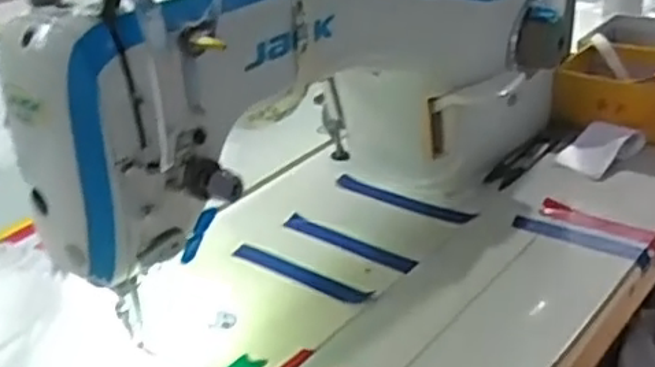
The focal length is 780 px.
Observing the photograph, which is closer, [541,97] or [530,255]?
[530,255]

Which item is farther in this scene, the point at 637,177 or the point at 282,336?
the point at 637,177

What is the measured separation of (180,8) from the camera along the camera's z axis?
1.297 ft

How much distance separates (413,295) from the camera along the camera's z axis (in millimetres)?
518

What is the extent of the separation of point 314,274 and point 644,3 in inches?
30.31

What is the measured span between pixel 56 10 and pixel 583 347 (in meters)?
0.35

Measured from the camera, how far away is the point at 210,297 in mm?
527

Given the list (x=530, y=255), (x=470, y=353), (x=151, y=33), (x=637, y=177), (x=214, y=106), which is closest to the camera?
(x=151, y=33)

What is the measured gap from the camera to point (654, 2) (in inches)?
41.93

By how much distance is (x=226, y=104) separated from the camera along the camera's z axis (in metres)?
0.43

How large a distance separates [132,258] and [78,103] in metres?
0.10

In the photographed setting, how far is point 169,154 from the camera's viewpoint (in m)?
0.40

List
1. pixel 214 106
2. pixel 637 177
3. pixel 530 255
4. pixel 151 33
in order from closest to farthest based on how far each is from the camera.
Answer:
pixel 151 33, pixel 214 106, pixel 530 255, pixel 637 177

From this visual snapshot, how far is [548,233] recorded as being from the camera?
0.57 metres

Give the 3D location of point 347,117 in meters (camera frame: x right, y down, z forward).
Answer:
(0.017, -0.058, 0.676)

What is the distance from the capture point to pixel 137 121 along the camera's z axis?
0.39 meters

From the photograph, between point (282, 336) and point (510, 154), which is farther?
point (510, 154)

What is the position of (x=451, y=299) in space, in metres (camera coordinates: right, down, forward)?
(0.080, 0.075, 0.510)

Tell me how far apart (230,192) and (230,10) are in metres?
0.10

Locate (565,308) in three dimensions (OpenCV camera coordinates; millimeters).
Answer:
(149, 79, 500)

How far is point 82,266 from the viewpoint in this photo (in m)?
0.42

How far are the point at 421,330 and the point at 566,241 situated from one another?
13.9 centimetres

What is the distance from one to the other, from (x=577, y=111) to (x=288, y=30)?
0.34 metres
